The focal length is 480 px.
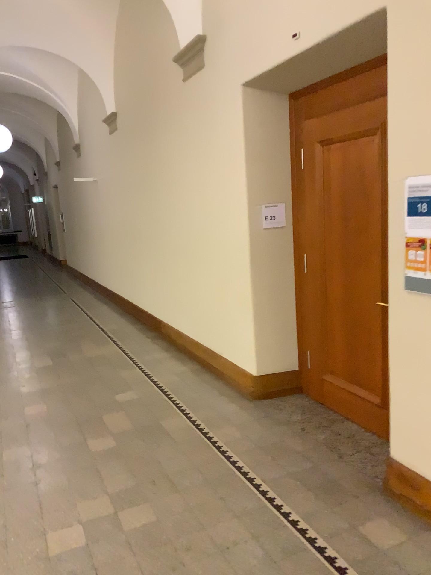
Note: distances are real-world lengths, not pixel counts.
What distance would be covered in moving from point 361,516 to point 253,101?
308 cm

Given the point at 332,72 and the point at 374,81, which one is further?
the point at 332,72

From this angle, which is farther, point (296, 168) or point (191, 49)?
point (191, 49)

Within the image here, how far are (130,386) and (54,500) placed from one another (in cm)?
181

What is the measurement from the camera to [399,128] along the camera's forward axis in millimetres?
2418

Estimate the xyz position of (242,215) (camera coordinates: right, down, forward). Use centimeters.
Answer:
(24, -56, 407)

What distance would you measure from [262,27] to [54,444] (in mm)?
3525

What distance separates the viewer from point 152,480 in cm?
310

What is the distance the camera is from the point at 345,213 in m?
3.53

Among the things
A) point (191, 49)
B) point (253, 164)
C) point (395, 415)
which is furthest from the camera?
point (191, 49)

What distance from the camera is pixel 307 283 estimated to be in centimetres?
408

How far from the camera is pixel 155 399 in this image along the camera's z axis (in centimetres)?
438

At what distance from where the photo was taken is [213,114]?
4.34 meters

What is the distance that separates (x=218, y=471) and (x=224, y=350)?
1.70 m

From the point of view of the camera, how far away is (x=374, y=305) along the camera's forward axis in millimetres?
3330

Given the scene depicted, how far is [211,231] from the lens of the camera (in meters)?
4.69

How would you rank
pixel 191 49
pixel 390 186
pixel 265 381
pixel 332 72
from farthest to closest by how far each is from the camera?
pixel 191 49, pixel 265 381, pixel 332 72, pixel 390 186

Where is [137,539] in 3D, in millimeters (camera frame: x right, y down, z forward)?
(-418, 1388, 2561)

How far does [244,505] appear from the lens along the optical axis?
2783mm

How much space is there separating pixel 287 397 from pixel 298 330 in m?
0.62

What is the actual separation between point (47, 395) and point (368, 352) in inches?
119

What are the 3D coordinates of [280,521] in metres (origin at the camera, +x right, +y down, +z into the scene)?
(0.36, 1.32, 2.62)
